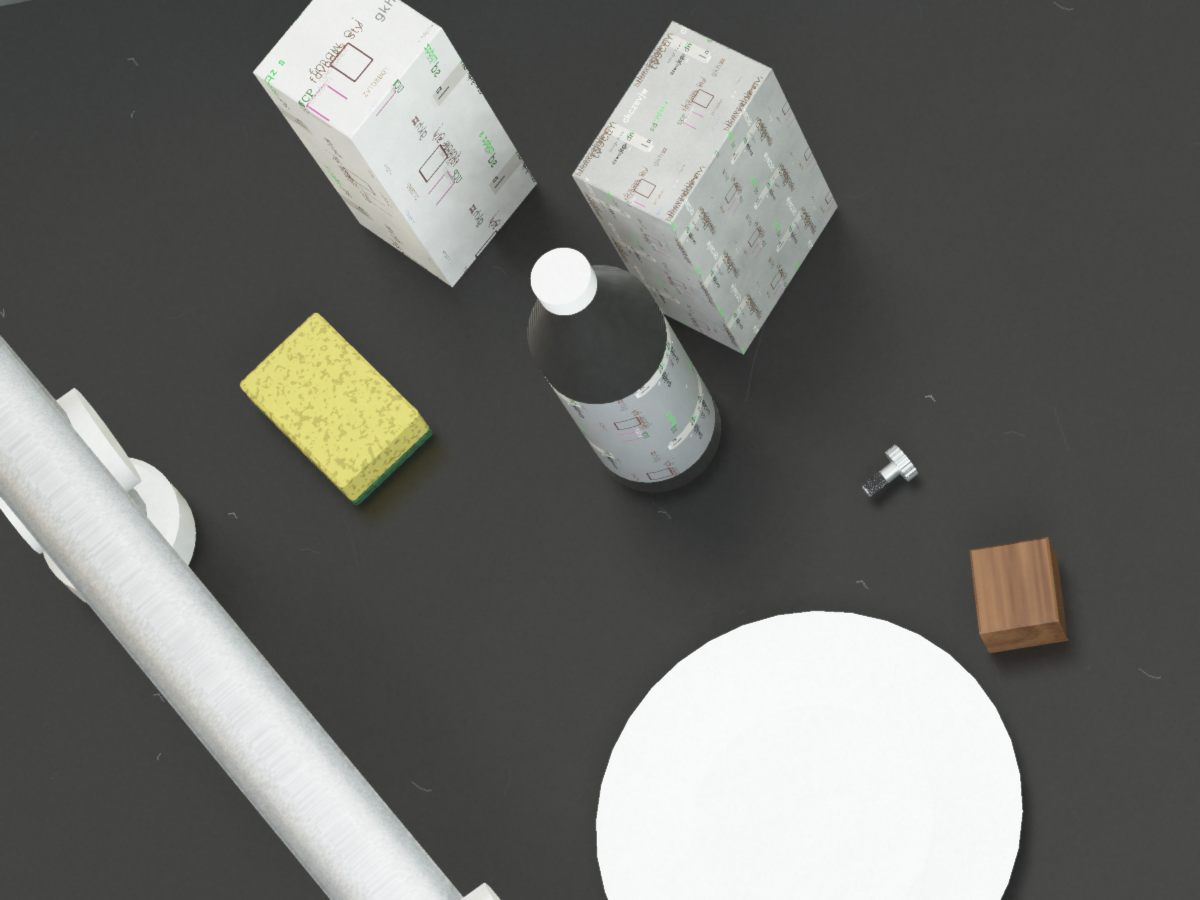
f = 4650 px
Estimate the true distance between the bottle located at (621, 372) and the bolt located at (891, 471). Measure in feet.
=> 0.6 ft
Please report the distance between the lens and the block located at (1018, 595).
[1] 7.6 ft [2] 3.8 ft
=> 1
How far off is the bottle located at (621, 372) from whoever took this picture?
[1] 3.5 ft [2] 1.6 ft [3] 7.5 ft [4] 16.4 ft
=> 3
